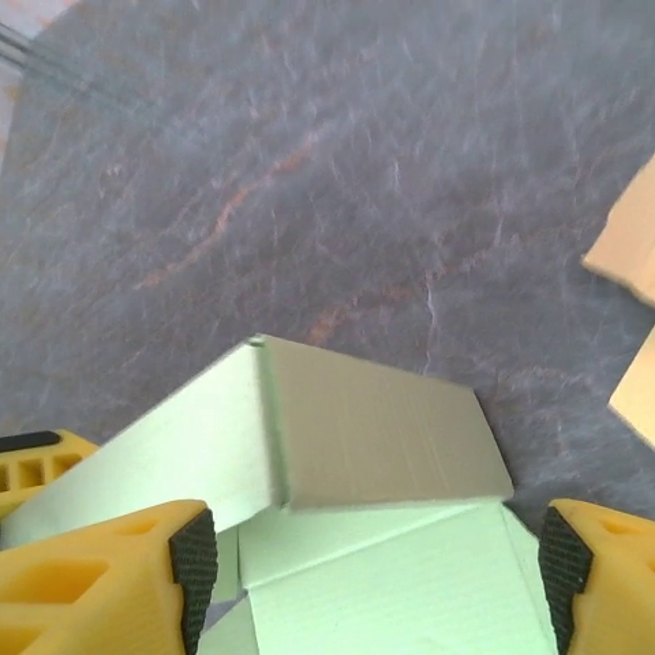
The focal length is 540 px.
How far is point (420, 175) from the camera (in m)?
0.232
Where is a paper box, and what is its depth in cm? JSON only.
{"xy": [352, 481], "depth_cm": 12.4}
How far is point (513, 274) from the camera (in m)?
0.197
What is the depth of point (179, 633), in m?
0.079
